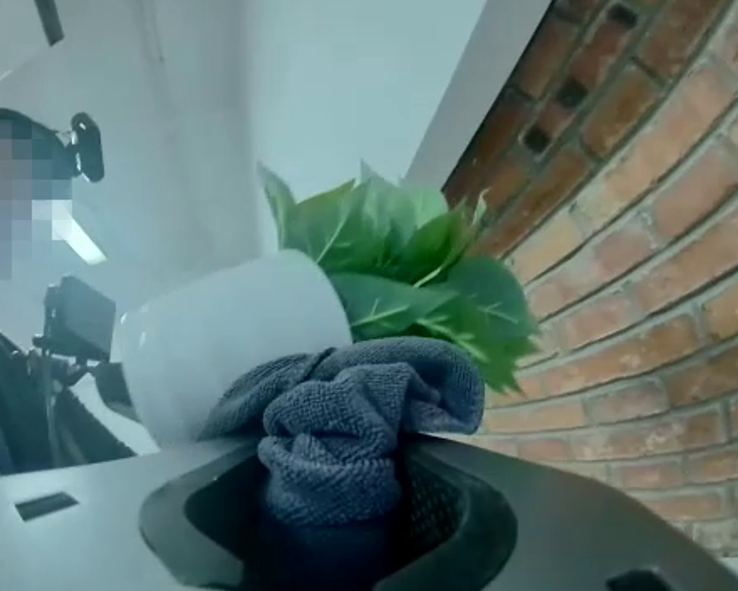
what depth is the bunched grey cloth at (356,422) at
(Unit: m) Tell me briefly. The bunched grey cloth at (356,422) sits about 0.07 m away.
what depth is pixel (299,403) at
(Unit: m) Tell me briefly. Pixel (299,403) sits about 0.07 m away.
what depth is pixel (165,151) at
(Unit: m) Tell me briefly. Pixel (165,151) sits about 1.43 m away.
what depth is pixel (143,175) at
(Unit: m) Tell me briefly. Pixel (143,175) sits about 1.48 m away.
